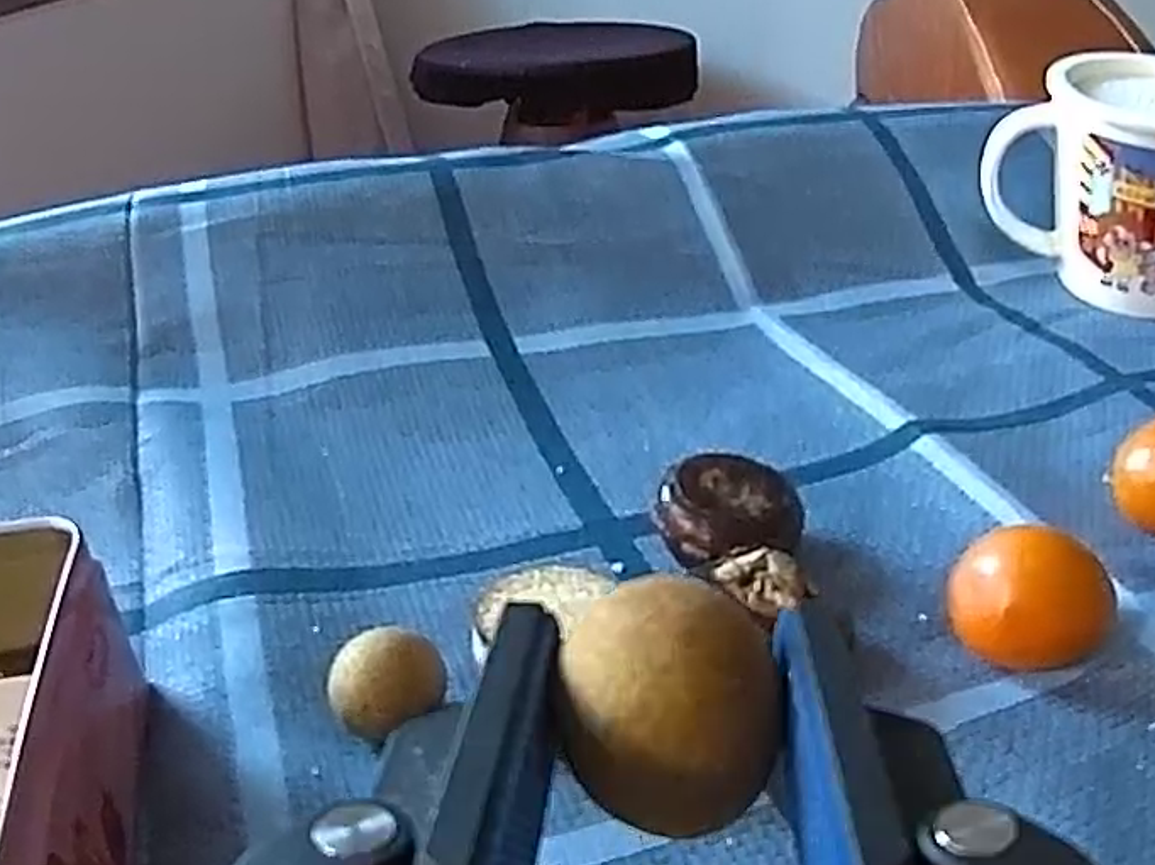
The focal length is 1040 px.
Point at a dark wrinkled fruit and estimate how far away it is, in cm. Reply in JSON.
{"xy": [718, 508], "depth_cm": 26.1}
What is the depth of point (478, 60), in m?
2.015
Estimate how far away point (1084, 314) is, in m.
0.421
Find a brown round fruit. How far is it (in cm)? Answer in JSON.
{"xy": [673, 691], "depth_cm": 10.1}
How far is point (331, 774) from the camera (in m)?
0.203
